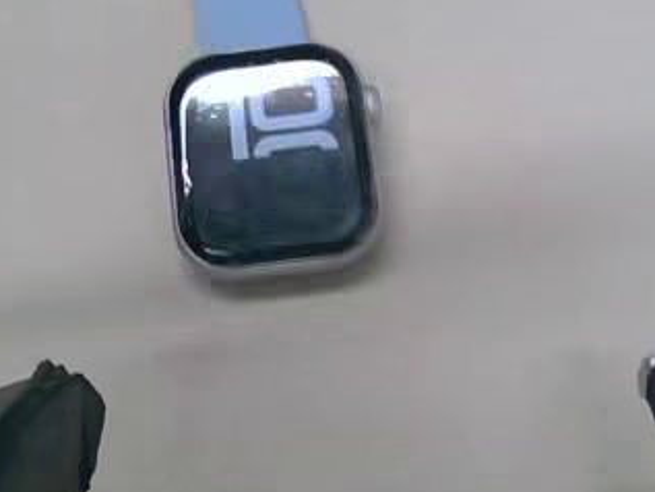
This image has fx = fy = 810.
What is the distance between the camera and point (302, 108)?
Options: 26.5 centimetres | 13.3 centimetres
13.3 centimetres
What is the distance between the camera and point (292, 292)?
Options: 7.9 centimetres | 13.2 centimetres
13.2 centimetres
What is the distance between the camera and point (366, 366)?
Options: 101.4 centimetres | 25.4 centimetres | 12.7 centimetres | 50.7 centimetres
12.7 centimetres
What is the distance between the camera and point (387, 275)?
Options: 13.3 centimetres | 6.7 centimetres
13.3 centimetres
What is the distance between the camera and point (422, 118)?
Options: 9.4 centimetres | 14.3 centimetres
14.3 centimetres
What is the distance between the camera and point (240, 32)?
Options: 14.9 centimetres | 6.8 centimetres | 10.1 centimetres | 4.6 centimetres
14.9 centimetres
